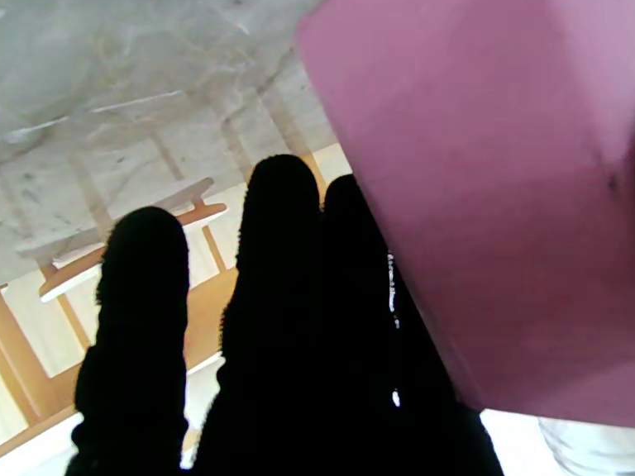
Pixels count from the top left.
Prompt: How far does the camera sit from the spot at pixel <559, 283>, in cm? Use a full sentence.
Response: The estimated depth of the spot at pixel <559, 283> from the camera is 7.9 centimeters.

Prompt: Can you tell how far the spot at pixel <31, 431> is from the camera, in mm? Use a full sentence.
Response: The camera sees the spot at pixel <31, 431> at a depth of 338 millimeters.

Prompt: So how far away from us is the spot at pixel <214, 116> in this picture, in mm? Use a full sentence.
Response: The spot at pixel <214, 116> lies at roughly 211 millimeters from the camera.

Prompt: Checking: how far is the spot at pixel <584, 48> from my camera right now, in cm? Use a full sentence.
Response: Measured from the camera, the spot at pixel <584, 48> is 6.3 centimeters away.

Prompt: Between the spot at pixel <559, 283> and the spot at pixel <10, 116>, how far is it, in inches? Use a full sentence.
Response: Measured in 3D, the distance from the spot at pixel <10, 116> to the spot at pixel <559, 283> is 5.8 inches.

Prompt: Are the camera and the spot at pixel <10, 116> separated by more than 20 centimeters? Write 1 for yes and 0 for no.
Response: 0

